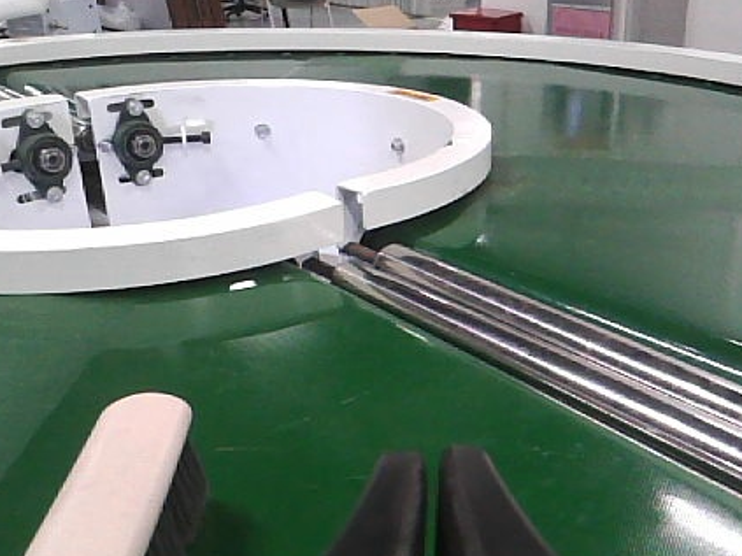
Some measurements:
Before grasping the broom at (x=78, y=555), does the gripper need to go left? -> yes
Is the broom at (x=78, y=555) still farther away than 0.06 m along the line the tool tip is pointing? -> yes
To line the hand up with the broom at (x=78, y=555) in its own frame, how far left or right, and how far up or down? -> left by 0.109 m and down by 0.103 m
